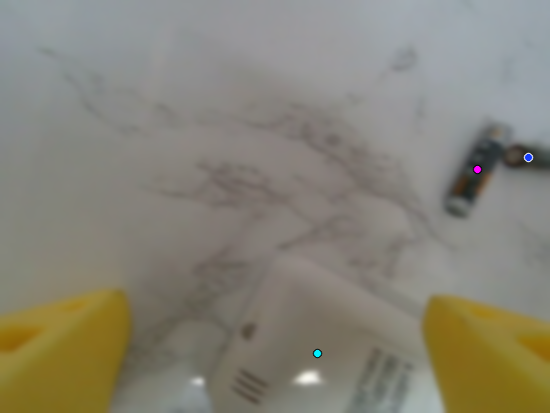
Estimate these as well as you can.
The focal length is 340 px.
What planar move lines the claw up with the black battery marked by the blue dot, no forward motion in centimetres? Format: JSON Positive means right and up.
{"right_cm": 10.6, "up_cm": 2.1}

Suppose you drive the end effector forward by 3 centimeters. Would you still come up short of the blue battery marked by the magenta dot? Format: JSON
{"answer": true}

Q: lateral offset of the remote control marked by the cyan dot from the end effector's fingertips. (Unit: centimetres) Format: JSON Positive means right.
{"right_cm": 1.2}

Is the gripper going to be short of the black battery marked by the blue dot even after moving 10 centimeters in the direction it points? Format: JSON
{"answer": false}

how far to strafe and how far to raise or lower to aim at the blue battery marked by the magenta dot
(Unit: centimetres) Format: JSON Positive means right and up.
{"right_cm": 7.9, "up_cm": 2.0}

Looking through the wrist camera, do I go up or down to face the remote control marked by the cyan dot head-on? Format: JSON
{"answer": "down"}

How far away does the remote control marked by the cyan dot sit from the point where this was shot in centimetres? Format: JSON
{"answer_cm": 10.1}

